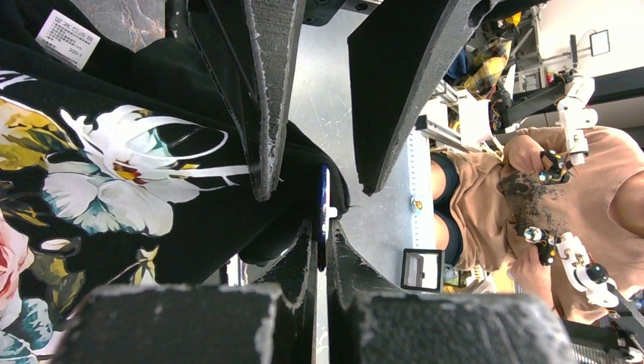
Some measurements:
Roughly how far is the surface at 515,20 from the surface at 132,162 in the actual scene? Answer in cm. No need to be exact.

~525 cm.

The surface at 132,162 or the surface at 614,155, which one's closer?

The surface at 132,162.

What's the depth to the surface at 394,172? Answer in cm. No need to be exact.

~58 cm.

Please report the distance between the lens and the surface at 515,20. Answer in cm. No need to be exact.

~423 cm.

